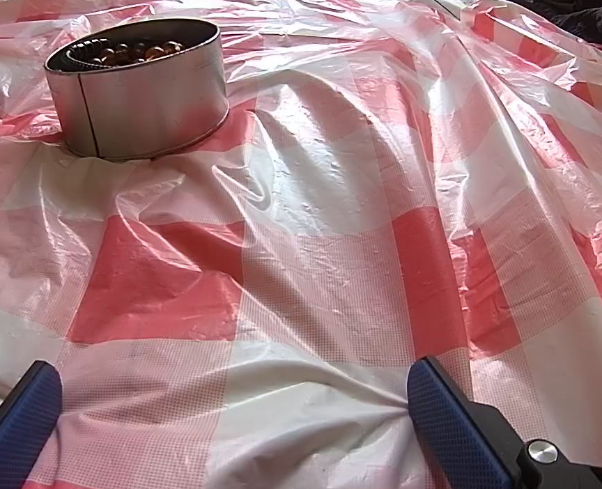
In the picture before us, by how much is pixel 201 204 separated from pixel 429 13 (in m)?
0.381

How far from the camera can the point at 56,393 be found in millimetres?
94

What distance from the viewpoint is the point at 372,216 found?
0.159m

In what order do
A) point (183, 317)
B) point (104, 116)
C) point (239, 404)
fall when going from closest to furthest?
point (239, 404)
point (183, 317)
point (104, 116)

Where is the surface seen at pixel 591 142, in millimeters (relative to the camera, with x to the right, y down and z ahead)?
(194, -66, 231)

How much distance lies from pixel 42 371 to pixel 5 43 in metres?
0.301

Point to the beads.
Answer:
[131,51]

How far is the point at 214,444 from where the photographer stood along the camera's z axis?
3.67 inches

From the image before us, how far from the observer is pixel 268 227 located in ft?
0.516

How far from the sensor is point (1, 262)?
0.132 metres

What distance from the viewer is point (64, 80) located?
6.73 inches

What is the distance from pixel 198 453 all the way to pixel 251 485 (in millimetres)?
15

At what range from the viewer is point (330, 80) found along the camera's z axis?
0.238 meters

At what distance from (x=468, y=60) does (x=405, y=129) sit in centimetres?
12.7

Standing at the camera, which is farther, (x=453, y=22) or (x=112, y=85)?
(x=453, y=22)

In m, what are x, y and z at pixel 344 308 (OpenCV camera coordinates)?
(0.014, 0.020, 0.134)

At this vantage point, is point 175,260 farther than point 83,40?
No

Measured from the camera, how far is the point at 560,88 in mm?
285
